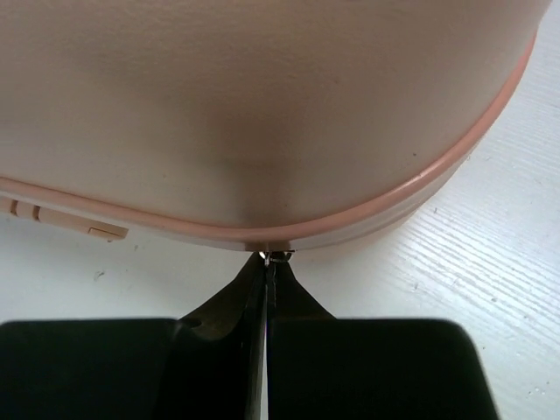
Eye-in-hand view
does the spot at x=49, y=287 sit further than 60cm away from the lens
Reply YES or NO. NO
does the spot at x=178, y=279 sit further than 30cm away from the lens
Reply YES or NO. NO
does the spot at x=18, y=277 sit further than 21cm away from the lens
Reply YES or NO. YES
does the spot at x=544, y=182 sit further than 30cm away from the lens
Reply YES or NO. NO
